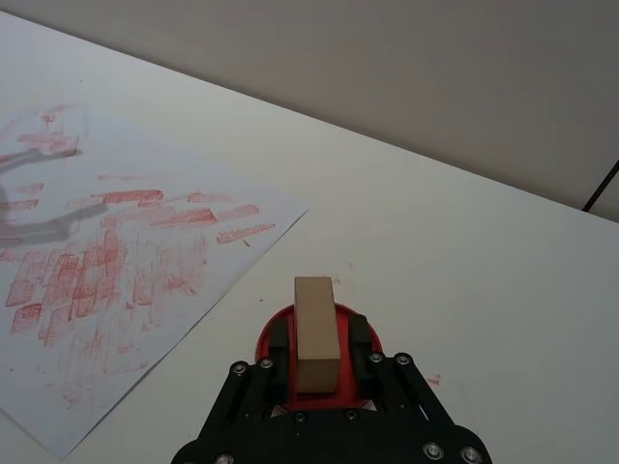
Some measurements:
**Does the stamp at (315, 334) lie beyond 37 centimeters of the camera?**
No

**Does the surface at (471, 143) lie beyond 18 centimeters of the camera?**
Yes

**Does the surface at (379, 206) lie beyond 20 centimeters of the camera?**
Yes

